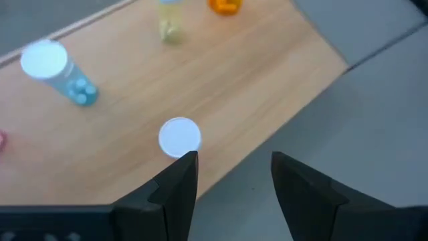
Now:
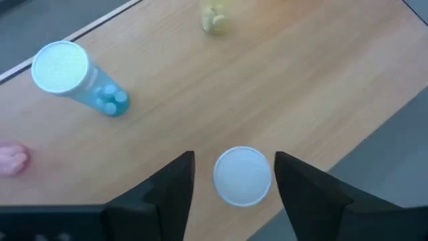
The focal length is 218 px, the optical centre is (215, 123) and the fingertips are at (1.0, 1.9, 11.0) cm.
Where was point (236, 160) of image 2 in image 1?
[175, 128]
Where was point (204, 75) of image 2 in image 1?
[161, 74]
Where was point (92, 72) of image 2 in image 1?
[70, 65]
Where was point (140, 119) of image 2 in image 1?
[106, 109]
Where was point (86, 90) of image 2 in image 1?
[64, 79]
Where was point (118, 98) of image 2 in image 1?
[88, 91]
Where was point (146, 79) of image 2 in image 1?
[113, 77]
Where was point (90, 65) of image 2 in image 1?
[69, 59]
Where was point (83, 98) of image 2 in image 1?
[59, 87]
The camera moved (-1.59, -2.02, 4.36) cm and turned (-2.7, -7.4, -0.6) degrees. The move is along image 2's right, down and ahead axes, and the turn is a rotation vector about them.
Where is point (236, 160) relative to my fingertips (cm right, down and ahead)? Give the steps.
Match in image 1: (175, 128)
Lens distortion: small
With the camera's turn undone = (175, 128) rotated by (2.7, 7.4, 0.6) degrees = (204, 117)
Shift in y = 117 − 160 = -43 px
Pixels from centre = 117 − 123 = -6 px
Depth = (focal length × move down − pixels from centre × move ahead) ÷ shift = (218 × (-2.02) − (-6) × 4.36) ÷ (-43) = (-440.36 − (-26.16)) ÷ (-43) = -414.2 ÷ (-43) = 9.6 cm
Right of the camera = (x − centre x) × depth ÷ focal length = (236 − 215) × 9.6 ÷ 218 = 0.9 cm
Down from the camera = (y − centre y) × depth ÷ focal length = (160 − 123) × 9.6 ÷ 218 = 1.6 cm
Offset = (right, down, depth) − fingertips = (0.9, 1.6, 9.6) − (1.0, 1.9, 11.0) = (-0.1, -0.3, -1.4) cm
Between the fingers? yes
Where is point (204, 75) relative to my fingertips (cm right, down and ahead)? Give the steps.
Match in image 1: (161, 74)
Lens distortion: small
With the camera's turn undone = (161, 74) rotated by (2.7, 7.4, 0.6) degrees = (190, 64)
Shift in x = 190 − 204 = -14 px
Pixels from centre = 190 − 215 = -25 px
Depth = (focal length × move right − pixels from centre × move ahead) ÷ shift = (218 × (-1.59) − (-25) × 4.36) ÷ (-14) = (-346.62 − (-109)) ÷ (-14) = -237.62 ÷ (-14) = 17.0 cm
Right of the camera = (x − centre x) × depth ÷ focal length = (204 − 215) × 17.0 ÷ 218 = -0.9 cm
Down from the camera = (y − centre y) × depth ÷ focal length = (75 − 123) × 17.0 ÷ 218 = -3.7 cm
Offset = (right, down, depth) − fingertips = (-0.9, -3.7, 17.0) − (1.0, 1.9, 11.0) = (-1.9, -5.6, 6.0) cm
Between the fingers? no
